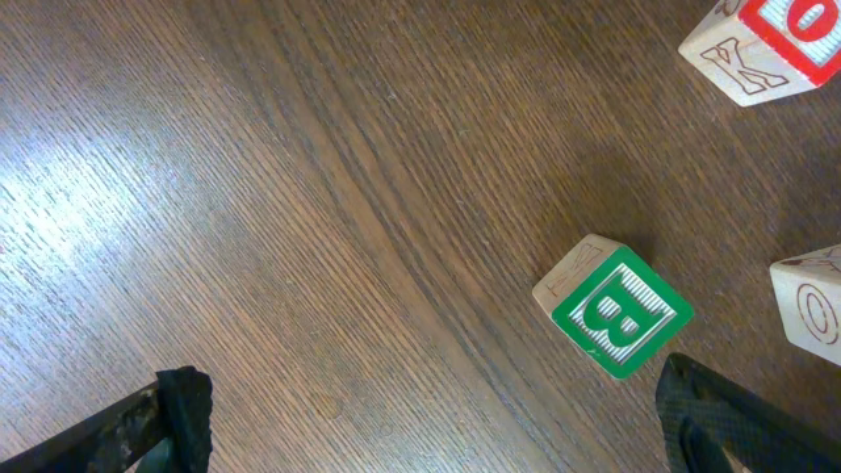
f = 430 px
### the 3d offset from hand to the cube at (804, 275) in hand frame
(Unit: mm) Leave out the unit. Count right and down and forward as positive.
(123, -2, 46)

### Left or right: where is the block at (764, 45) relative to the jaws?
right

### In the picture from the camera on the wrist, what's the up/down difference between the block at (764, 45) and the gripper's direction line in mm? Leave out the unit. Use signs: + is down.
-69

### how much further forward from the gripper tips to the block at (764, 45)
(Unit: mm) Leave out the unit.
59

